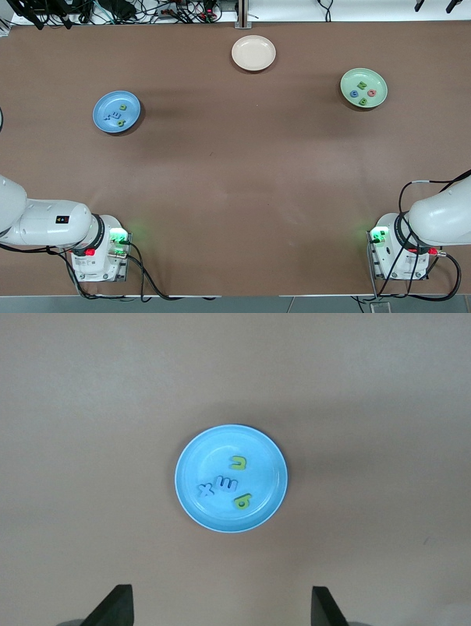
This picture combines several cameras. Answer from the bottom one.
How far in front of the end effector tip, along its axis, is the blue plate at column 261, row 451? 39.2 centimetres more.
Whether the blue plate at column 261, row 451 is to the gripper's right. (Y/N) Y.
